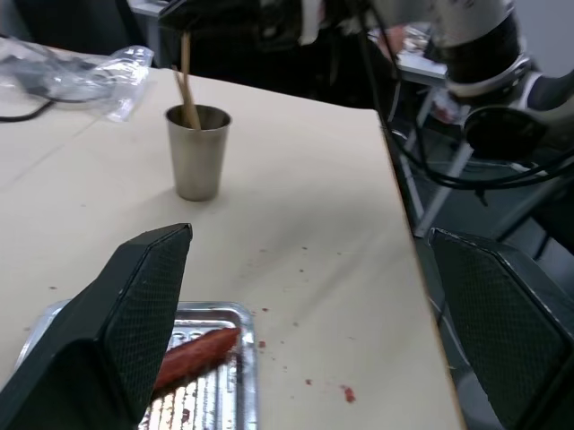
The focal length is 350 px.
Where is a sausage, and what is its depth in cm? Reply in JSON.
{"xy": [188, 358], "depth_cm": 21.1}
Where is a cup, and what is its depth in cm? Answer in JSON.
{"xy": [198, 150], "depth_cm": 32.2}
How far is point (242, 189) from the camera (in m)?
0.39
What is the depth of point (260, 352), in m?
0.23
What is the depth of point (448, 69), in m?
0.31
